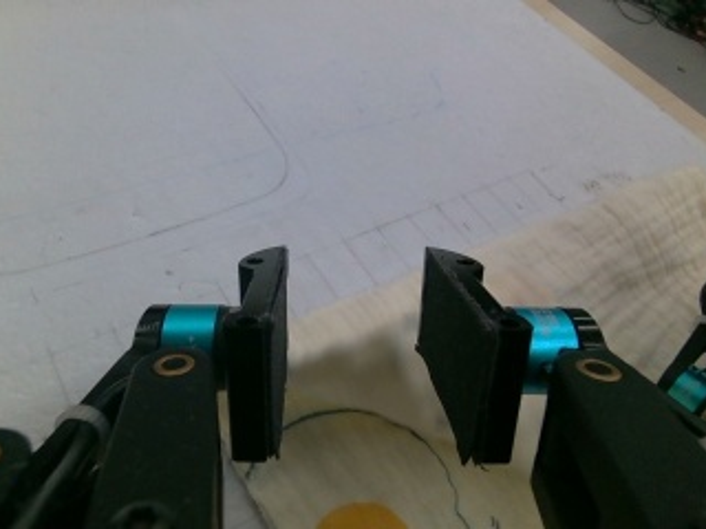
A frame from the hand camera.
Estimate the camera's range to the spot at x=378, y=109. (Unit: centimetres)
27.4
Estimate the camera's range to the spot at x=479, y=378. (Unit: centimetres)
7.9
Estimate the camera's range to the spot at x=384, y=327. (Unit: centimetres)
17.6
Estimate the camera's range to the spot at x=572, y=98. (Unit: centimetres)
36.5
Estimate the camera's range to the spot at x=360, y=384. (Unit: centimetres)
16.5
